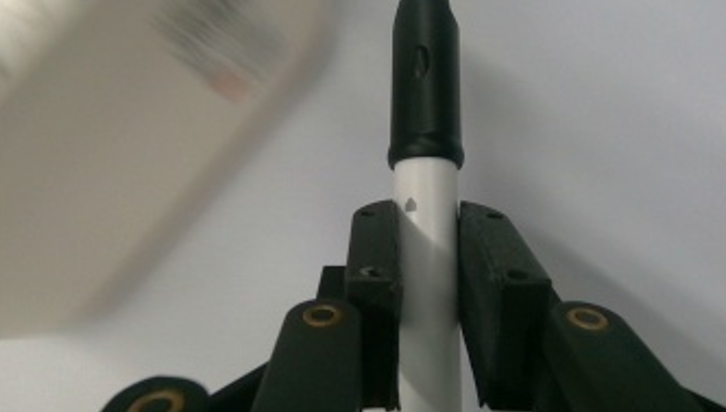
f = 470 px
What's the distance from my viewpoint to the marker located at (424, 214)? I need it in meters. Tell me briefly.
I'd say 0.095 m.
What's the distance from my viewpoint to the surface at (360, 312)? I need it in meters. Tell me briefly.
I'd say 0.076 m.
What's the distance from my viewpoint to the surface at (716, 269)? I need it in meters. Tell me briefly.
I'd say 0.118 m.
What's the distance from my viewpoint to the surface at (83, 328)? I need it in meters. Tell me briefly.
I'd say 0.154 m.
What's the distance from my viewpoint to the surface at (511, 345)? I need it in meters. Tell me briefly.
I'd say 0.075 m.
What's the distance from my viewpoint to the surface at (269, 192)? I need it in meters. Tell me briefly.
I'd say 0.150 m.
Find the distance between the surface at (219, 249) and the camera. I need it in meters. Tell me briefly.
The surface at (219, 249) sits about 0.149 m away.
Let me know the depth of the surface at (38, 293). I need it in meters. Tell me briefly.
I'd estimate 0.136 m.
